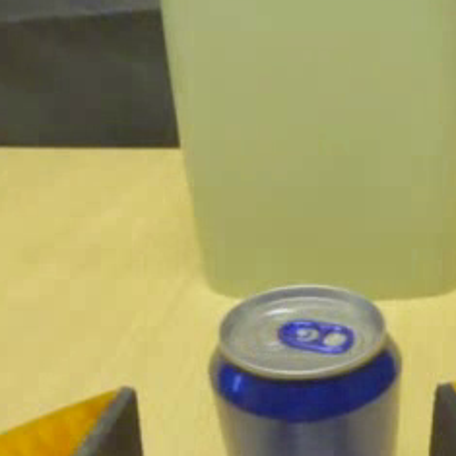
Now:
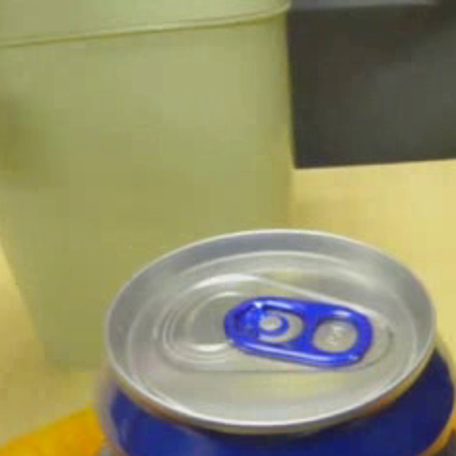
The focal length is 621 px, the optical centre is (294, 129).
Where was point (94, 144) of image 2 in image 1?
[300, 52]
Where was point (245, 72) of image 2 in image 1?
out of view
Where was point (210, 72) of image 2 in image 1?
out of view
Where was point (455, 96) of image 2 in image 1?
out of view
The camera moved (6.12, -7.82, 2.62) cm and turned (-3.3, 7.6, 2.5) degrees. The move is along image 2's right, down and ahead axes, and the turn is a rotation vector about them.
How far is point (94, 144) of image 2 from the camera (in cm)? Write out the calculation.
Same point in image 1: (300, 52)
Lens distortion: too large to triangulate
Depth ≈ 31.9 cm
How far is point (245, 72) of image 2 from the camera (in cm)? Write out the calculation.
Same point in image 1: out of view, so can't triangulate
Depth ≈ 31.2 cm
